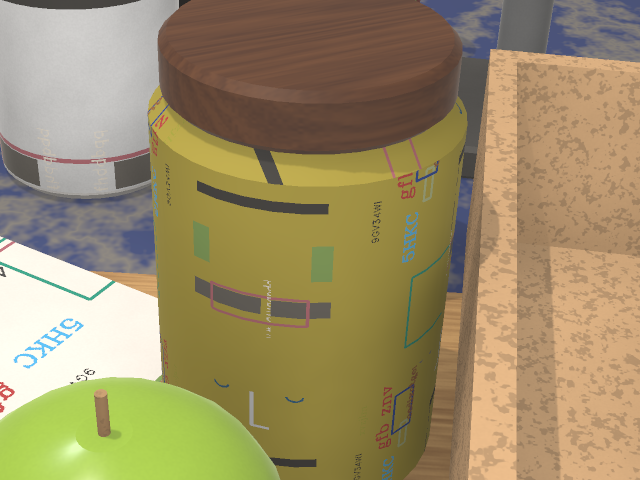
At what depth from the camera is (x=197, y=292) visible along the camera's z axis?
0.257m

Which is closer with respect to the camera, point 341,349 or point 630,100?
point 341,349

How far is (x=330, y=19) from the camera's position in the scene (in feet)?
0.847

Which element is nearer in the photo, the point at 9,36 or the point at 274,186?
the point at 274,186

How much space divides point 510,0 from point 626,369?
17.5cm

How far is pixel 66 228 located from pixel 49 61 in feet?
0.205

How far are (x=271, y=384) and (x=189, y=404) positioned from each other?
1.43 inches

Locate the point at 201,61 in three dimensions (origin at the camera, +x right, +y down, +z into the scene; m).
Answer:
(-0.026, -0.039, 0.235)

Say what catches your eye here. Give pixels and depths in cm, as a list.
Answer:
- jar (308, 221): 23.6 cm

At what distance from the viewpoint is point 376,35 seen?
9.87 inches

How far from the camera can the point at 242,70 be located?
0.760 feet

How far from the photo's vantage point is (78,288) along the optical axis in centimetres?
37.6

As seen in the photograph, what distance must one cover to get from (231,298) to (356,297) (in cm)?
2.9

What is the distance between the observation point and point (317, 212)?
23.5 cm

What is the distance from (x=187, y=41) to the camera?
244 mm

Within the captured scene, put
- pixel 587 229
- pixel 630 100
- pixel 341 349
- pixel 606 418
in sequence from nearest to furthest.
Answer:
pixel 341 349, pixel 606 418, pixel 630 100, pixel 587 229

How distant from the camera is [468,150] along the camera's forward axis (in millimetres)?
444

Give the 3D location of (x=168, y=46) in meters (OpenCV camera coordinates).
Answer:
(-0.034, -0.043, 0.242)
